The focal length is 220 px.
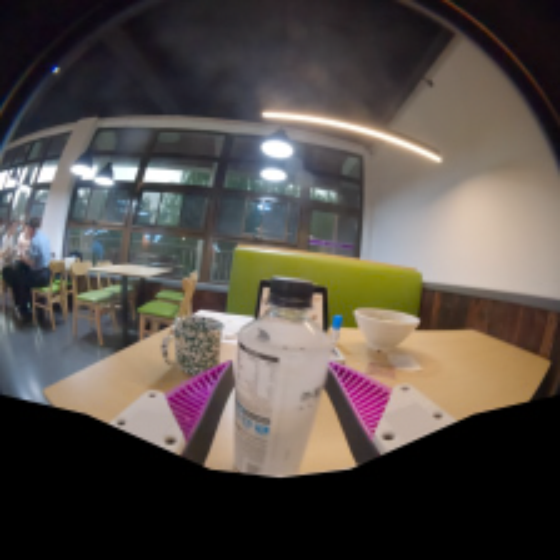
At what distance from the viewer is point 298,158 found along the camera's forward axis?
2.941m

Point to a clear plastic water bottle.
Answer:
[278,381]

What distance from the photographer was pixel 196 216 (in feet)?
9.354

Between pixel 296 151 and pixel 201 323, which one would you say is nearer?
pixel 201 323

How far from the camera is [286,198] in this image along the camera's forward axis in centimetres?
296.8

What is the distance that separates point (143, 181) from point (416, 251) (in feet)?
12.303

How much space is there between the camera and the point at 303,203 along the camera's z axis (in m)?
2.984

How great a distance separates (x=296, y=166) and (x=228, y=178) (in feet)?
3.322

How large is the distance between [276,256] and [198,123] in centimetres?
292.1

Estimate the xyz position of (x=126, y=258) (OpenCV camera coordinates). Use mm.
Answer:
(-2370, -306, 2709)

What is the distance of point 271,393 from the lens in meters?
0.115

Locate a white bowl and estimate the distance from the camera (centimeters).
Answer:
(388, 328), 49.9 centimeters

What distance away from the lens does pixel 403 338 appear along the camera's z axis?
51.8 cm

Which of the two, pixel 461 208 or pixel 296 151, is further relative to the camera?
pixel 296 151

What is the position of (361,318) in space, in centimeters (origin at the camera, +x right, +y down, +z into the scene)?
(21.4, 10.7, 55.2)

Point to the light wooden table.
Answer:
[476,371]

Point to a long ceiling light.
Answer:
[351, 128]

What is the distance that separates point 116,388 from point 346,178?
3501 mm

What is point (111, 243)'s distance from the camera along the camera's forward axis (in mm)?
2637

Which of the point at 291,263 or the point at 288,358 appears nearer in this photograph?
the point at 288,358

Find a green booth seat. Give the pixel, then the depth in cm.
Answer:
[338, 276], 129.3 cm

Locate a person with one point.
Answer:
(23, 258)

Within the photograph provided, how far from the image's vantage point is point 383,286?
131.0 centimetres
